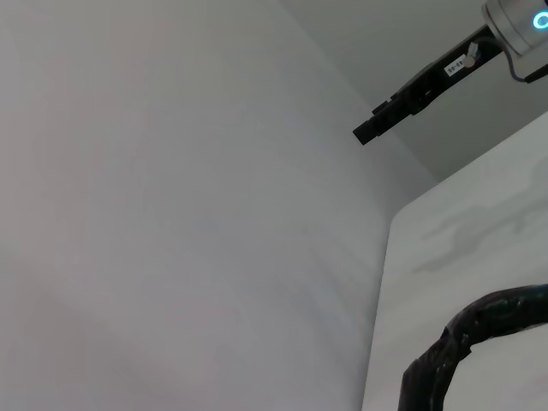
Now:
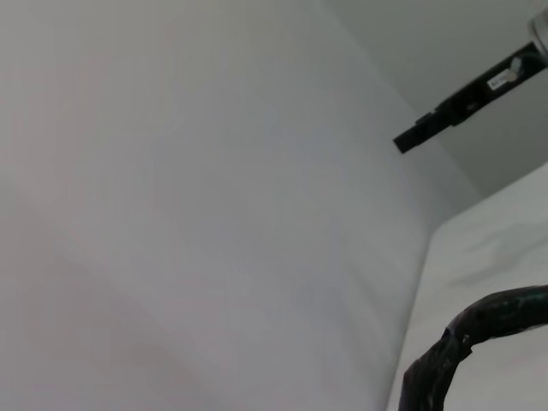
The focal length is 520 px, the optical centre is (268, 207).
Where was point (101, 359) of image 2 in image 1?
[65, 387]
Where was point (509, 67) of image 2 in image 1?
[466, 52]
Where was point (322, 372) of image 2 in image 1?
[296, 372]
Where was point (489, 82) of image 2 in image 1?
[446, 68]
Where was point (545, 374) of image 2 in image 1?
[517, 356]
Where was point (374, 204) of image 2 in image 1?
[334, 196]
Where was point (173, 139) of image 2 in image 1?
[124, 144]
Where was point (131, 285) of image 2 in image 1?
[91, 304]
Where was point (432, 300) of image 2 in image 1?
[398, 287]
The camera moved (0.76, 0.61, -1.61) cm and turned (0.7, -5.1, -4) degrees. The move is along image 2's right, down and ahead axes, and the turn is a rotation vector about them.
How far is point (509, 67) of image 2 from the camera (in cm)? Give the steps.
Match in image 1: (466, 52)
Lens distortion: small
Corrected for the turn = (466, 52) rotated by (-0.7, 5.1, 4) degrees = (531, 69)
Parallax in x = 531 - 509 = 22 px
Pixels from centre = 531 - 268 = 263 px
Depth = (focal length × move right - pixels from centre × move ahead) / parallax = (520 × 0.76 - 263 × (-1.61)) / 22 = (395.2 - (-423.43)) / 22 = 818.63 / 22 = 37.2 cm
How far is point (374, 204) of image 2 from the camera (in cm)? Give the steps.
Match in image 1: (334, 196)
Lens distortion: small
Corrected for the turn = (334, 196) rotated by (-0.7, 5.1, 4) degrees = (382, 209)
Parallax in x = 382 - 374 = 8 px, too small to triangulate
Depth ≈ 68.6 cm
